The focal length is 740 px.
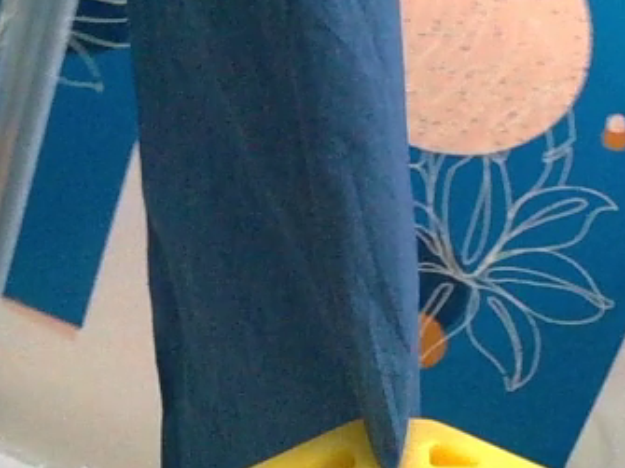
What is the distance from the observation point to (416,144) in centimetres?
70.4

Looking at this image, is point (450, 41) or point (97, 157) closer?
point (450, 41)

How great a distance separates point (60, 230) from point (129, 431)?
0.234m

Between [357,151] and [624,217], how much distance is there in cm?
65.4

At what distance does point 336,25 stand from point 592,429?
2.394 ft

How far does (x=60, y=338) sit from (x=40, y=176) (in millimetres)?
180

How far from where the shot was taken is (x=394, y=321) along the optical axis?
85mm

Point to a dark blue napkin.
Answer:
(269, 114)

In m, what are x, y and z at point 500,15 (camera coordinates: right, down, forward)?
(0.175, -0.203, 0.658)

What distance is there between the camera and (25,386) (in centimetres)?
86.1

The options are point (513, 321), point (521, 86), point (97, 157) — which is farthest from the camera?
point (97, 157)

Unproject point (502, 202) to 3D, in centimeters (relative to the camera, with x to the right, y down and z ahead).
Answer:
(18.4, -3.1, 69.6)

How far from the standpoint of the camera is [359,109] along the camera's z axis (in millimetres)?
85

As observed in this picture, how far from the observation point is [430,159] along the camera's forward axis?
70.4cm

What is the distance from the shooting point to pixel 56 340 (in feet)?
2.755

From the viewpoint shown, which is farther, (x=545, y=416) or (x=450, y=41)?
(x=545, y=416)

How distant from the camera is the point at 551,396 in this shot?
72.6cm

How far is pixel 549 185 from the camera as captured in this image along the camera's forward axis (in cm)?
68.2
